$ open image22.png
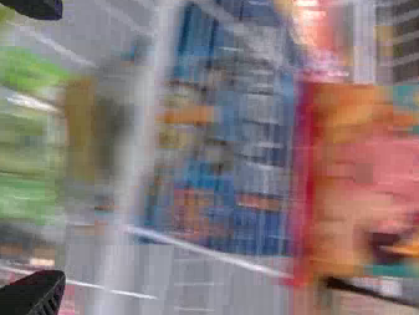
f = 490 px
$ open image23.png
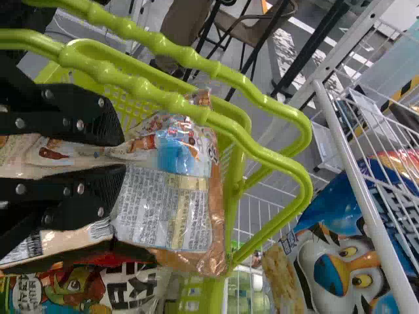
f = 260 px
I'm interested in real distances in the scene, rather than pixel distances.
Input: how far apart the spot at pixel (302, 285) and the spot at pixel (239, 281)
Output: Around 0.308 m
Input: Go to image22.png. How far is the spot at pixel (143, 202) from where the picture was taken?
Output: Around 0.465 m
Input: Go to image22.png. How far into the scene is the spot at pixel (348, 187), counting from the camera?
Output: Around 0.359 m
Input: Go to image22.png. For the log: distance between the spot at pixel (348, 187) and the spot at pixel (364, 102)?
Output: Around 0.067 m
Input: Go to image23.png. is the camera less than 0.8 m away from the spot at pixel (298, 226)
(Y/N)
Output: Y
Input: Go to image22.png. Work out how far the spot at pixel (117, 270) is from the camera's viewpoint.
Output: Around 0.245 m
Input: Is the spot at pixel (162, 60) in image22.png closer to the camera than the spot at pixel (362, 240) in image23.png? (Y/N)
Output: Y
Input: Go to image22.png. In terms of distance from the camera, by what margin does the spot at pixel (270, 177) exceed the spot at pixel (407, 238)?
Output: Around 0.099 m
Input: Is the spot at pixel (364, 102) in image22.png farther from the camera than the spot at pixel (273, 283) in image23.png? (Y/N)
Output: N
